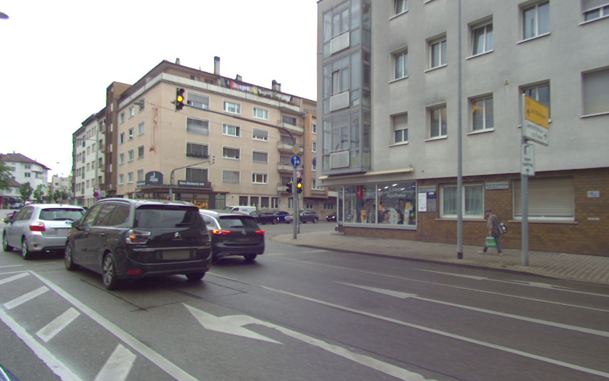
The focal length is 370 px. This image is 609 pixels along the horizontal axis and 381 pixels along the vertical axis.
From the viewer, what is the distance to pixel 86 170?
69154 mm

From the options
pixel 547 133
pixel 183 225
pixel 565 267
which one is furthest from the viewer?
pixel 547 133

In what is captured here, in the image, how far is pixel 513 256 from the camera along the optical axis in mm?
11779

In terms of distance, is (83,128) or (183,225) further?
(83,128)

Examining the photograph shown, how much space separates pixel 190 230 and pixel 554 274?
880cm

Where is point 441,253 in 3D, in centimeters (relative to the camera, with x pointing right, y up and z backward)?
(475, -211, -1291)

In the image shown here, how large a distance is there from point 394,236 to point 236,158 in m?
33.4

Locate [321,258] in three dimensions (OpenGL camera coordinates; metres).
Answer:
(0.56, -2.13, -12.13)

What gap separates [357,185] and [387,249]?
6410mm

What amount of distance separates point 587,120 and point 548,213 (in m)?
3.16

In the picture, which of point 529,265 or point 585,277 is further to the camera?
point 529,265

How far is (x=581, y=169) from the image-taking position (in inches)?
479

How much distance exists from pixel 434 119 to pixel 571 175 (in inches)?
234

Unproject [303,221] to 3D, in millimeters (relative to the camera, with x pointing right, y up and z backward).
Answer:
(-83, -3273, -40676)

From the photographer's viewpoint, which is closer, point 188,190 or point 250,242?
point 250,242

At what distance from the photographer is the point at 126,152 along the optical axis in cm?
5023

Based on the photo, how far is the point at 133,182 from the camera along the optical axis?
47334 mm

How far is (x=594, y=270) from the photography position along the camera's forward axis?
31.3ft

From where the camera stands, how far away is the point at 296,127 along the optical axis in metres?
54.4

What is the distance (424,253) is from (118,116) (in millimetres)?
52195

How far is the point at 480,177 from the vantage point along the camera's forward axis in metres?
14.6

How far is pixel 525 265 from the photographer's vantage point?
10168mm

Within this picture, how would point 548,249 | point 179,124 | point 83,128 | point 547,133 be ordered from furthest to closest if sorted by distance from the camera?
point 83,128 → point 179,124 → point 548,249 → point 547,133
